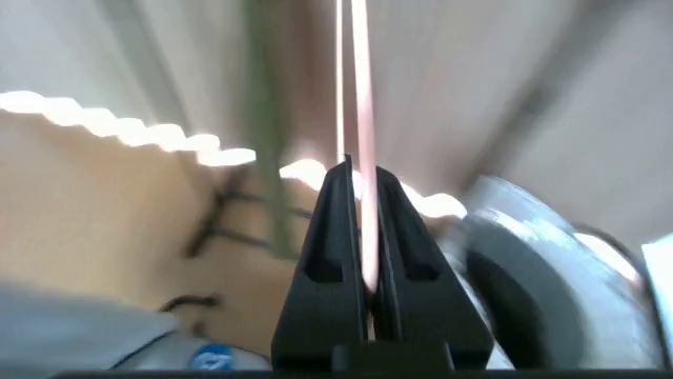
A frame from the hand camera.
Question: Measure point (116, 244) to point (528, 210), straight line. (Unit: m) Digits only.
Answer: 1.222

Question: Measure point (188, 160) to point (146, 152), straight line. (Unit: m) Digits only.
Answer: 0.159

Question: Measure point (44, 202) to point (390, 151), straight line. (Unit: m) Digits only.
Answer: 1.177

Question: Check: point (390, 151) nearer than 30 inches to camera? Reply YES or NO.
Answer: NO.

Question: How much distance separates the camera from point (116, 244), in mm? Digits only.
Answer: 1123

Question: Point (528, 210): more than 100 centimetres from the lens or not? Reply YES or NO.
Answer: NO.

